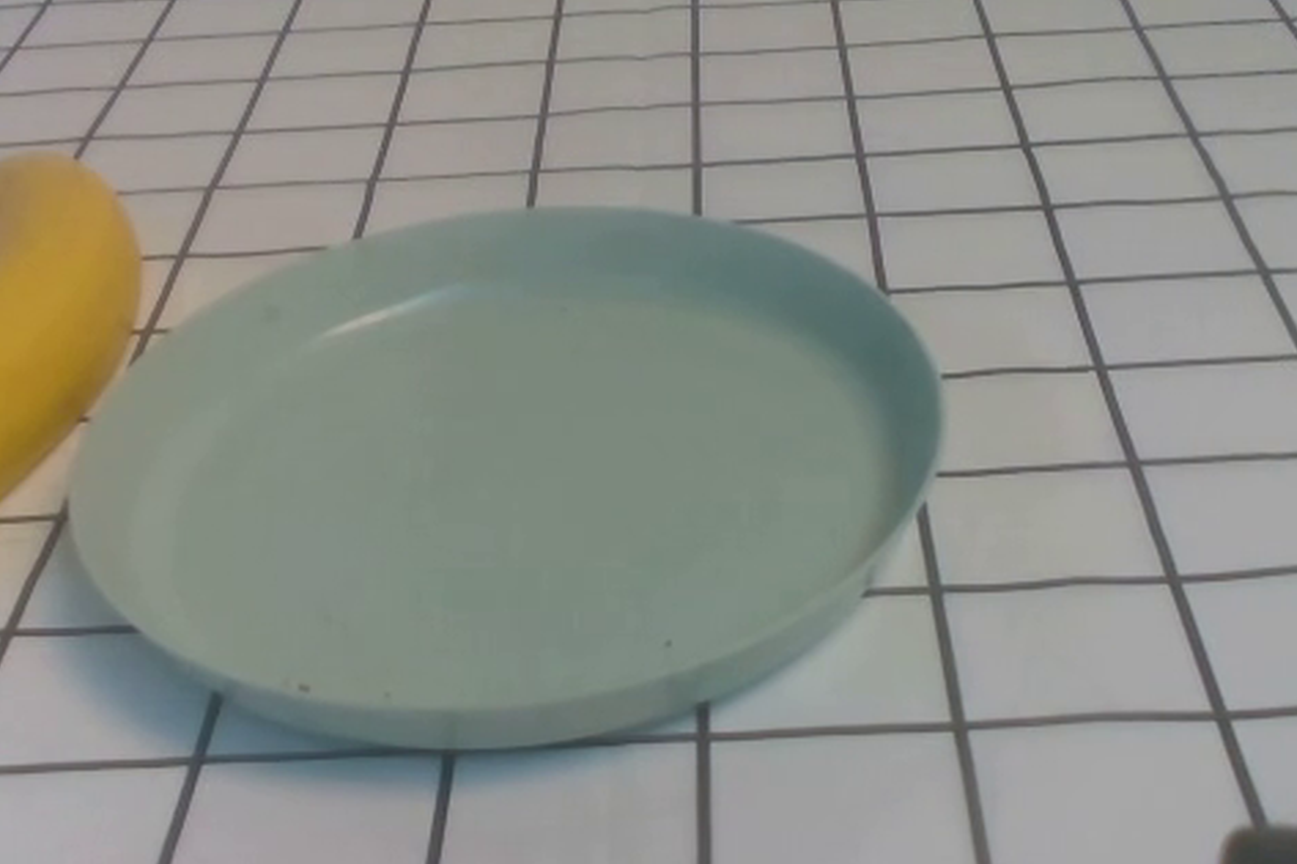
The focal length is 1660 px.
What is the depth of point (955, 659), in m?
0.346
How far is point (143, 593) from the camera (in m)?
0.362
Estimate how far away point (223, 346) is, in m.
0.422
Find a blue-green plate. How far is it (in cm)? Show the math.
Pixel: (492, 481)
Opposite edges: (71, 504), (934, 456)
Size in the image = √((934 − 71)² + (504 − 456)²) = 864 px
Actual size ≈ 19.2 cm
Distance from the camera = focal length × actual size / size in the image = 1660 × 19.2 / 864 = 36.9 cm
